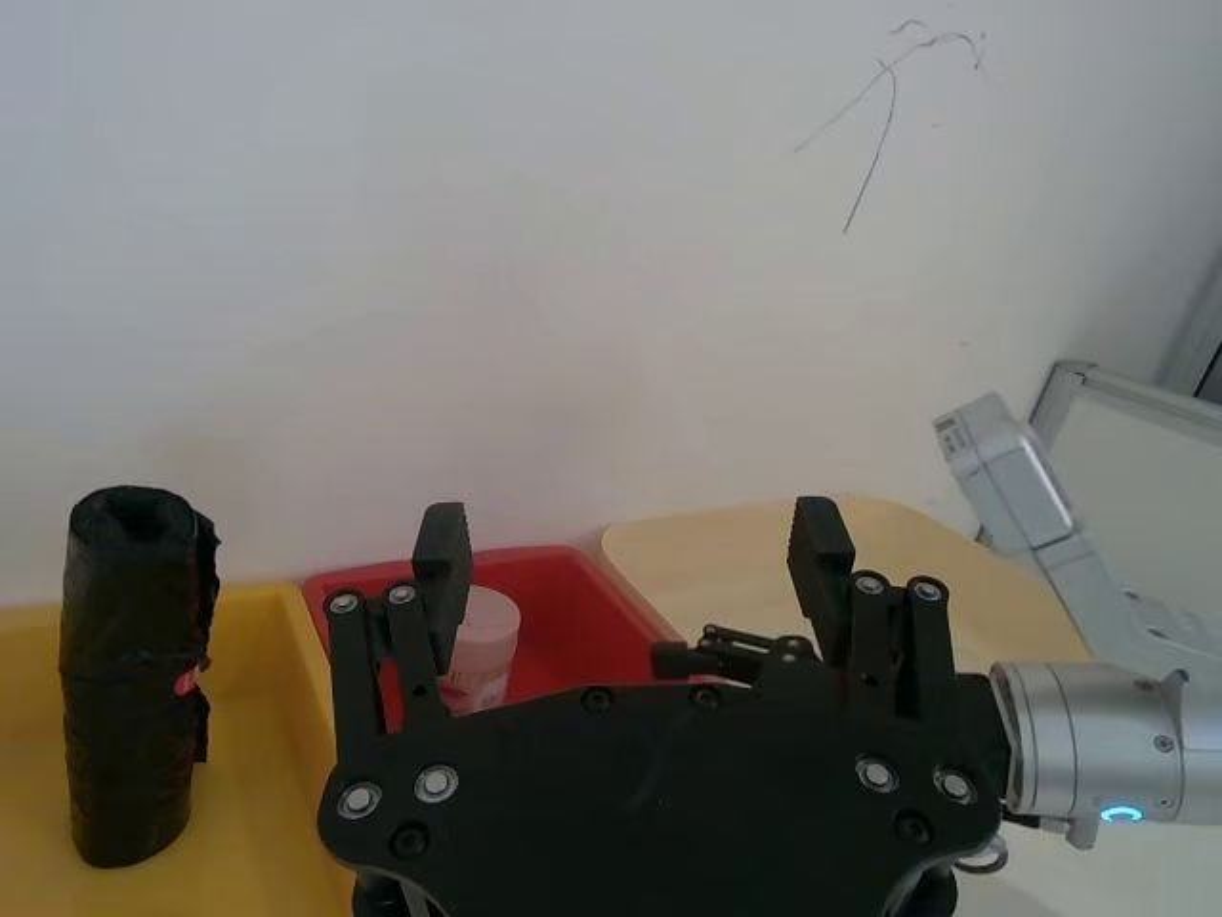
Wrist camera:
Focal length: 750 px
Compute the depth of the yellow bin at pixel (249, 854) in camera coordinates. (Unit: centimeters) 34.0cm.
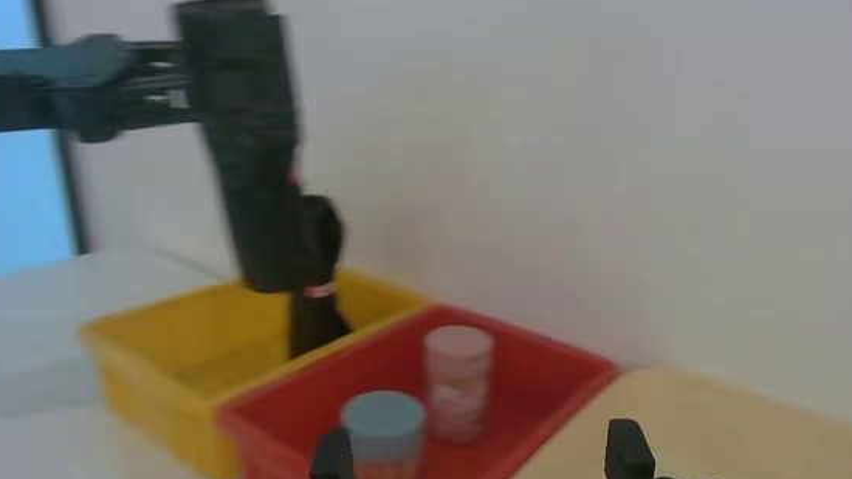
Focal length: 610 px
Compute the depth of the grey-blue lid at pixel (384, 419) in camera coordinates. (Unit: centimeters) 35.6cm.
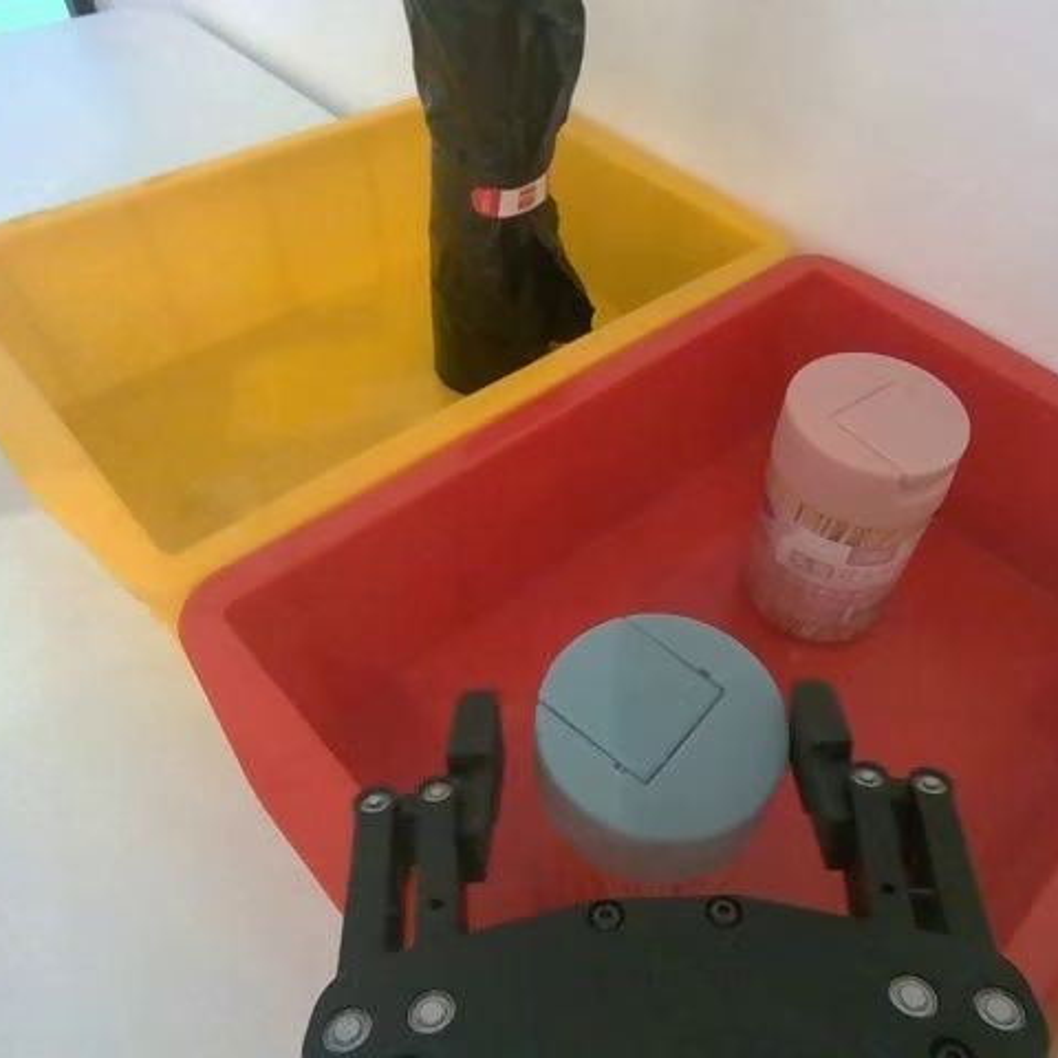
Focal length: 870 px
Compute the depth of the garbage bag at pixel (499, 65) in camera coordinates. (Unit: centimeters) 23.7cm.
